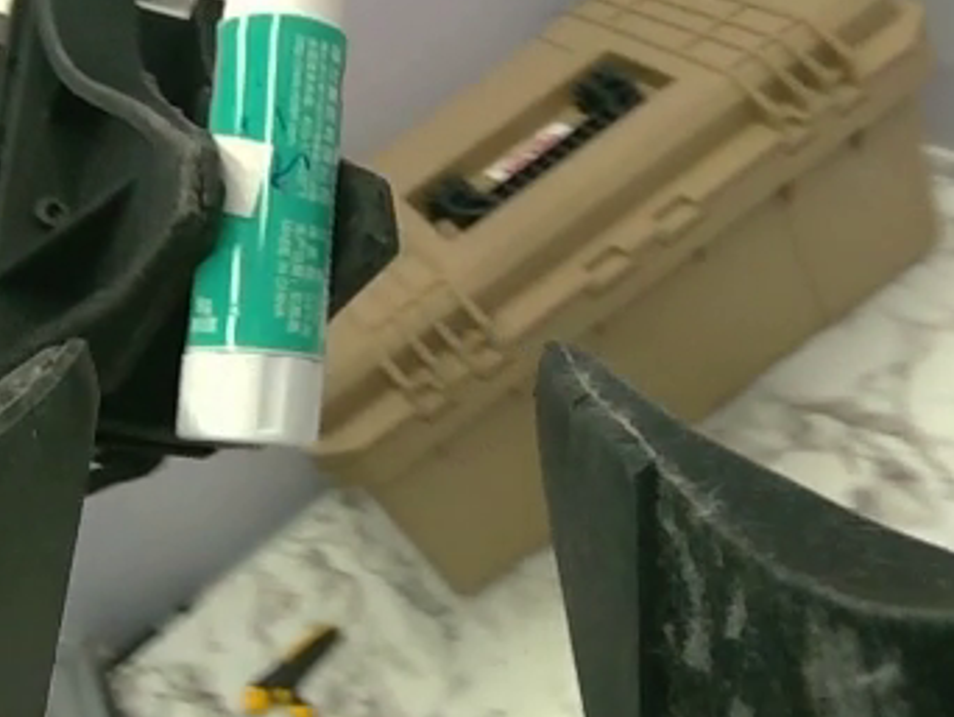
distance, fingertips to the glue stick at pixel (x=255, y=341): 0.5 inches
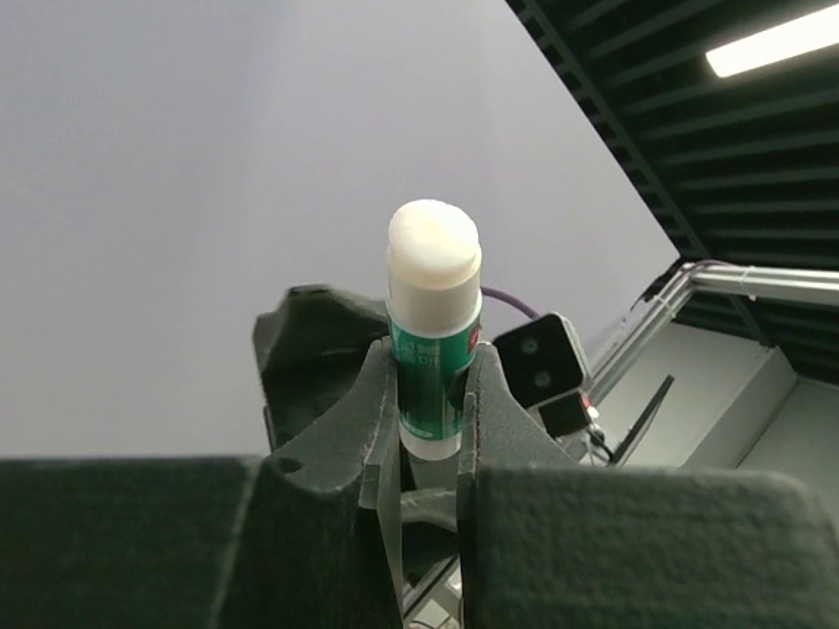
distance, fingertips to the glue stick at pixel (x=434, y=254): 2.0 inches
